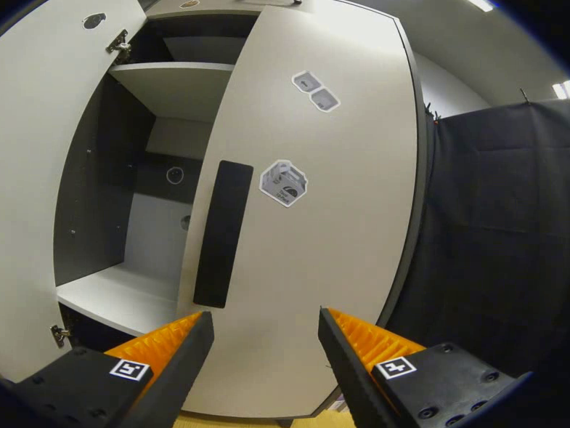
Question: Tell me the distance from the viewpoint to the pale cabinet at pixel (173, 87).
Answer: 31.8 cm.

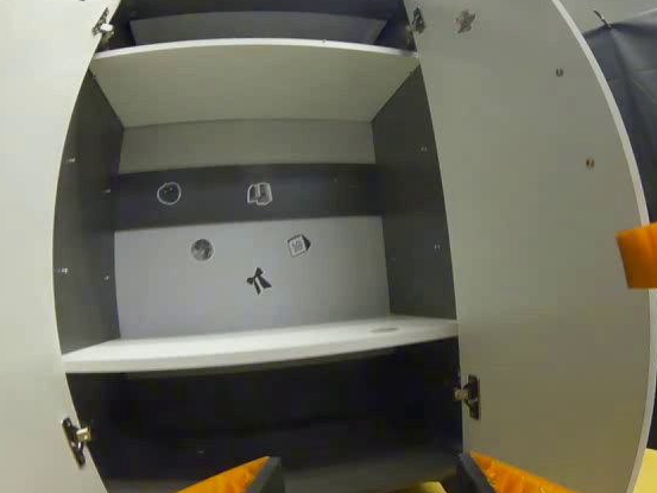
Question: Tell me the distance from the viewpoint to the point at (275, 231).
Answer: 68.1 cm.

